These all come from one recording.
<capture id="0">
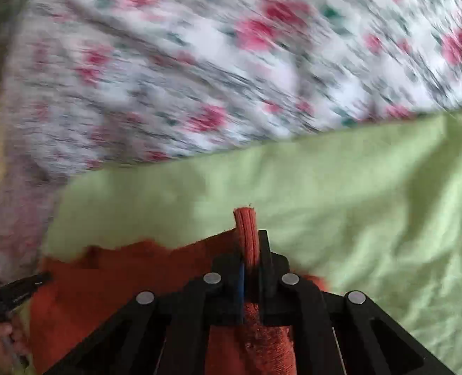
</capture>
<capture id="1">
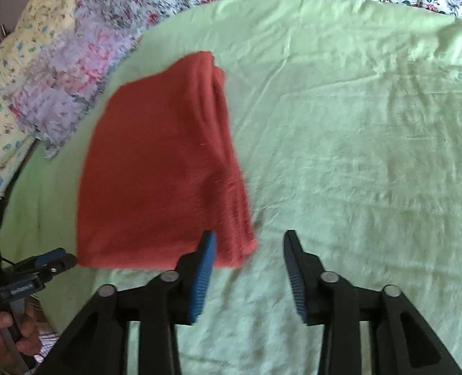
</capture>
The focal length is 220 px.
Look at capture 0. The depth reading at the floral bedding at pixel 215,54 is 140 mm.
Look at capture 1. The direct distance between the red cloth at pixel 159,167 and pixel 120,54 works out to 449 mm.
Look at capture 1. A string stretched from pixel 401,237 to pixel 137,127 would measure 311 mm.
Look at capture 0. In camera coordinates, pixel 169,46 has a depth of 139 mm.
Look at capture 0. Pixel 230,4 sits 106 mm from the camera.
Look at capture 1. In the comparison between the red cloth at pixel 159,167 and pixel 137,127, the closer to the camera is the red cloth at pixel 159,167.
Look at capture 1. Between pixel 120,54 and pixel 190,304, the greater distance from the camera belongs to pixel 120,54.
